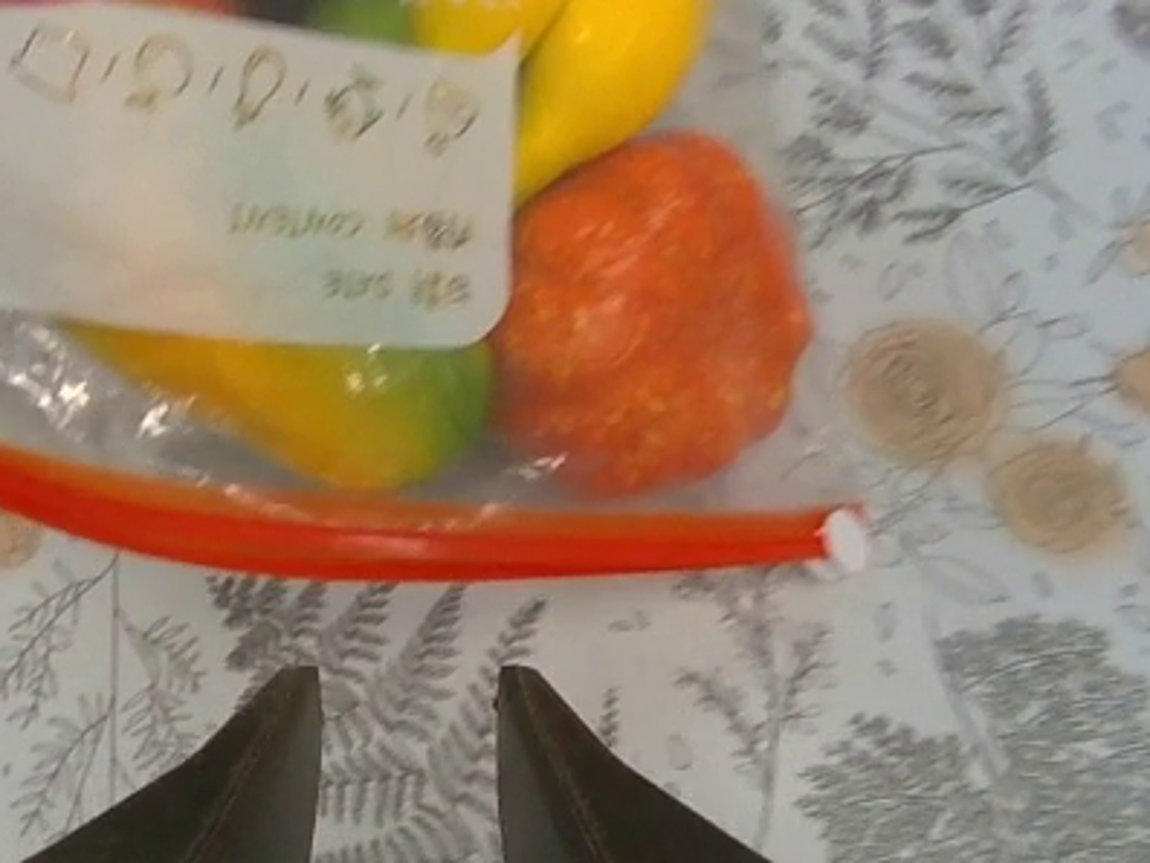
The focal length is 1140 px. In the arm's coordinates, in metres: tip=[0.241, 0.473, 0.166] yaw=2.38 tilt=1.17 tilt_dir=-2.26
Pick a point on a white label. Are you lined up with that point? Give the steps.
White label: at (114, 163)
Spot straight below the gripper: (509, 787)
Gap right in the picture ≈ -0.049 m
Gap up in the picture ≈ 0.087 m
Picture right, in the arm's axes = (cos(yaw), sin(yaw)) = (cos(2.38), sin(2.38)) = (-0.724, 0.690)
Picture up, in the arm's axes = (-sin(yaw), cos(yaw)) = (-0.690, -0.724)
Move = gap right × picture right + gap up × picture up = -0.049 × (-0.724, 0.690) + 0.087 × (-0.690, -0.724) = (-0.025, -0.097) m
New position = tip + move = (0.241, 0.473) + (-0.025, -0.097) = (0.216, 0.376) m
Distance to move = √((-0.025)² + (-0.097)²) = 0.100 m
Lined up (within 0.02 m)? 0.100 ≥ 0.02, so no
